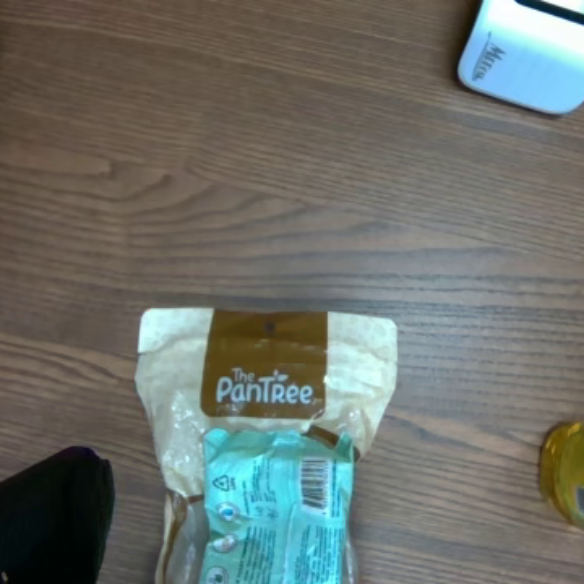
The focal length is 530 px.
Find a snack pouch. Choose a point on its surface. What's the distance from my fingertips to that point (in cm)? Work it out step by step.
Where the fingertips would meet: pixel (354, 479), depth ≈ 9.5 cm
Snack pouch: pixel (252, 378), depth ≈ 29.7 cm
Ahead = object depth − fingertip depth = 29.7 − 9.5 = 20.2 cm
Right of the fingertips ≈ -6.0 cm
Down from the fingertips ≈ 1.4 cm
Straight-line distance = √(ahead² + right² + down²) = √(20.2² + (-6.0)² + 1.4²) = 21.1 cm
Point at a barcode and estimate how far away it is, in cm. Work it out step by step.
Location: (313, 464)
Opposite edges: (315, 458), (315, 513)
Apparent size = 513 − 458 = 55 px
Real size ≈ 2.7 cm
Depth = focal length × real size / apparent size = 530 × 2.7 / 55 = 26.0 cm
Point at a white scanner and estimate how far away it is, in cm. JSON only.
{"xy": [544, 42], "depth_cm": 32.1}
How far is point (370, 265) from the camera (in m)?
0.351
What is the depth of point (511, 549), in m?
0.332
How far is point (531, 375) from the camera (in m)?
0.349
